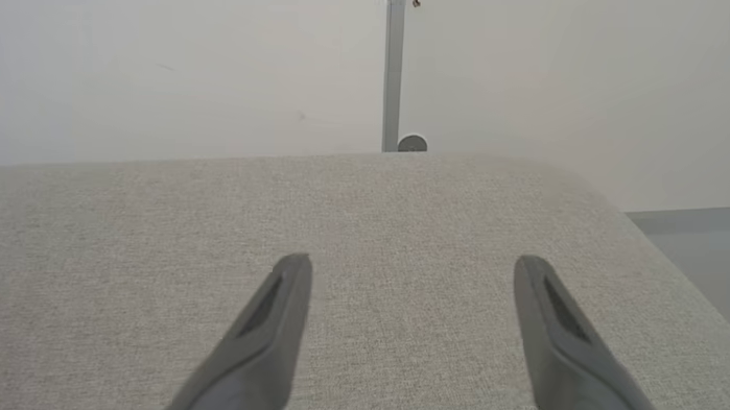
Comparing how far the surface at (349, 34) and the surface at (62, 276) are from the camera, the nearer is the surface at (62, 276).
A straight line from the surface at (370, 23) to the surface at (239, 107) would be 18.2 cm long.
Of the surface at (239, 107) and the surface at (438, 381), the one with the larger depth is the surface at (239, 107).
